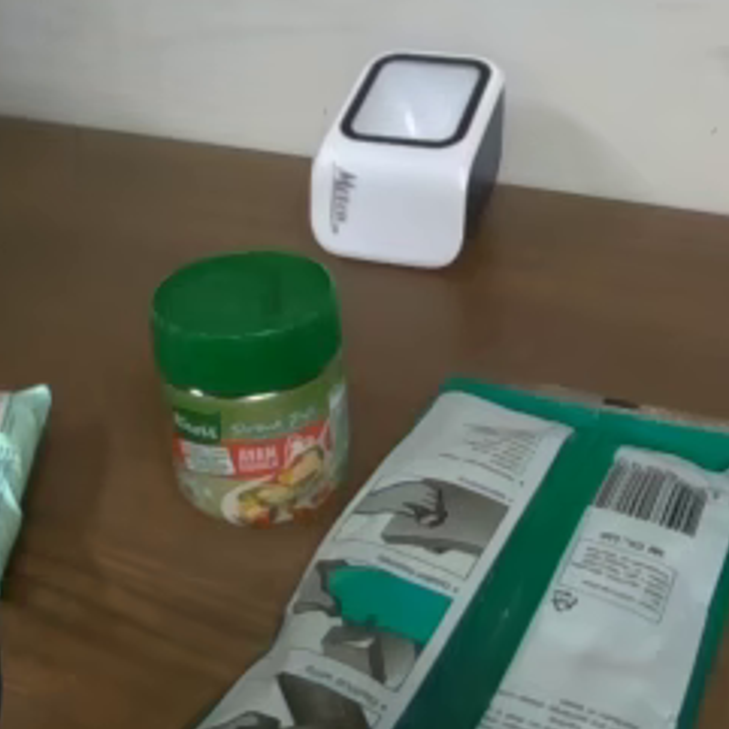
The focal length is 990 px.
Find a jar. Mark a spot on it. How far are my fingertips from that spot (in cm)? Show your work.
Where the fingertips would meet: pixel (452, 656), depth ≈ 9.5 cm
Jar: pixel (243, 310), depth ≈ 33.8 cm
Ahead = object depth − fingertip depth = 33.8 − 9.5 = 24.3 cm
Right of the fingertips ≈ -7.2 cm
Down from the fingertips ≈ -3.0 cm
Total distance = √(ahead² + right² + down²) = √(24.3² + (-7.2)² + (-3.0)²) = 25.5 cm
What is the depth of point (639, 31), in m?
0.586
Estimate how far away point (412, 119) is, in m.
0.561
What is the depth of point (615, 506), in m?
0.349
